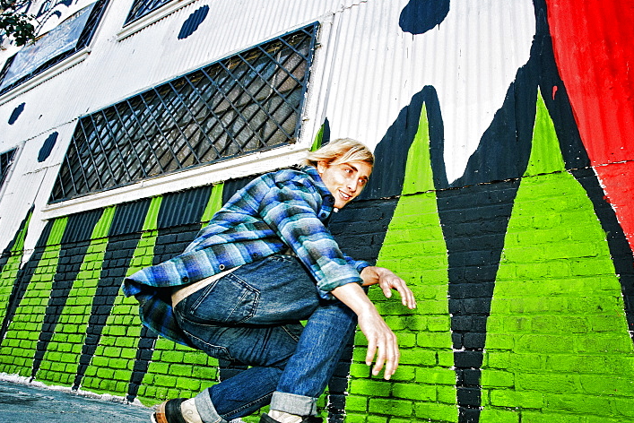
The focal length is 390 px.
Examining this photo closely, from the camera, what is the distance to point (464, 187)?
107 inches

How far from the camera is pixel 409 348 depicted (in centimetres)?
245

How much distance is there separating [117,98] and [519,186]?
5.79 m

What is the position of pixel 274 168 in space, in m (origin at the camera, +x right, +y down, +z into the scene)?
(-0.38, -0.41, 3.83)

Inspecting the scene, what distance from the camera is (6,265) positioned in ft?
19.9

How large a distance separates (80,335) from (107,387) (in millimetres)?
835

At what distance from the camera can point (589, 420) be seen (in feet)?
6.01

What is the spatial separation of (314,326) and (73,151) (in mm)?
6227

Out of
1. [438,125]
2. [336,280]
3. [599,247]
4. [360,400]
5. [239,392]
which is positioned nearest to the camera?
[336,280]

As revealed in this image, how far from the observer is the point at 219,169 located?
4237mm

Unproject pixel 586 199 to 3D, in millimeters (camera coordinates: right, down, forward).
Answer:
(1617, -71, 2236)

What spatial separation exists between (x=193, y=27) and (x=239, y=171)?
3045mm

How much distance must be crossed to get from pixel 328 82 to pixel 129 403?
3513 mm

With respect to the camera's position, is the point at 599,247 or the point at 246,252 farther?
the point at 599,247

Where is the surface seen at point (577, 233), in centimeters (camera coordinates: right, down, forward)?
(153, 13, 219)

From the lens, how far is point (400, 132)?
321cm

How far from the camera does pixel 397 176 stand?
3.05 metres

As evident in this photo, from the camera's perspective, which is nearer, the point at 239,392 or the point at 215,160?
the point at 239,392

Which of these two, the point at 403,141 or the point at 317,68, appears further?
the point at 317,68

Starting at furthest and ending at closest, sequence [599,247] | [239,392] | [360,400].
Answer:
1. [360,400]
2. [599,247]
3. [239,392]

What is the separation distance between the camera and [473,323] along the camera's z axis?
230 cm

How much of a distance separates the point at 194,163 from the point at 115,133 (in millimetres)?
1985

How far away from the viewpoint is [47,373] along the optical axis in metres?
4.60
